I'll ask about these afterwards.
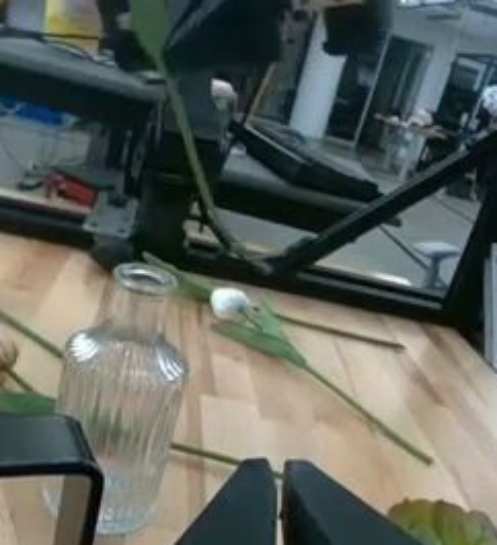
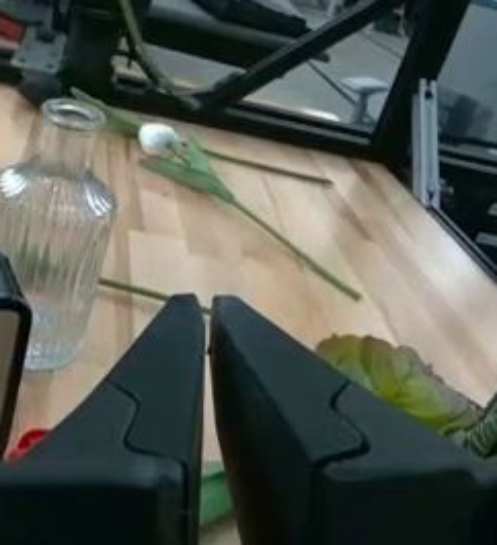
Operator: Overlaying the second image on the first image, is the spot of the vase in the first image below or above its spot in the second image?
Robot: Below
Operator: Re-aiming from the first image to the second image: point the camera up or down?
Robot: Down
